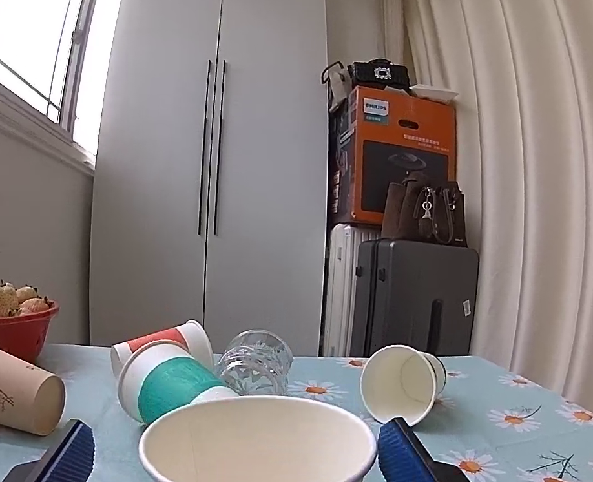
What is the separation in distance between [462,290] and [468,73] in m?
0.850

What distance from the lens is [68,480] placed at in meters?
0.074

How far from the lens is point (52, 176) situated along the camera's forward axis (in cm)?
117.1

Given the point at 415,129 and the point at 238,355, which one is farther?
the point at 415,129

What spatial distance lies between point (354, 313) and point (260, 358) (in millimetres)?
1152

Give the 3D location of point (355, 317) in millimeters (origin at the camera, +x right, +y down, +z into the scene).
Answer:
(219, 273, 1435)

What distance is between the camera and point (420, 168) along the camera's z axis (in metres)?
1.486

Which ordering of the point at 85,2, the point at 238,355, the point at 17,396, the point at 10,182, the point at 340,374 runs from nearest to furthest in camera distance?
1. the point at 17,396
2. the point at 238,355
3. the point at 340,374
4. the point at 10,182
5. the point at 85,2

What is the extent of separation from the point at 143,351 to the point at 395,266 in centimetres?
103.5

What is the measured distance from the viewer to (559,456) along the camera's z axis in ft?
0.849

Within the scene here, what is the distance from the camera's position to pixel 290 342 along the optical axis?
5.479 ft

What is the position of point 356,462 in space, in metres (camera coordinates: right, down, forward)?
(0.021, 0.068, 0.110)

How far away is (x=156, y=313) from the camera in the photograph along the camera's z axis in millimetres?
1571

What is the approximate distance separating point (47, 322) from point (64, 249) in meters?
1.053

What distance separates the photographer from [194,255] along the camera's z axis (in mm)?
1606

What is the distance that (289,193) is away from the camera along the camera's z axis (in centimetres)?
168.4

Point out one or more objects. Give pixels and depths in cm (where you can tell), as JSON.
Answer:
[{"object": "brown paper cup", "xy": [4, 397], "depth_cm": 22.0}, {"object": "teal-banded paper cup", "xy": [172, 390], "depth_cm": 24.8}, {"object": "cut-glass tumbler", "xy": [256, 361]}]

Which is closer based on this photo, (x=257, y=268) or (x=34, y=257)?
(x=34, y=257)
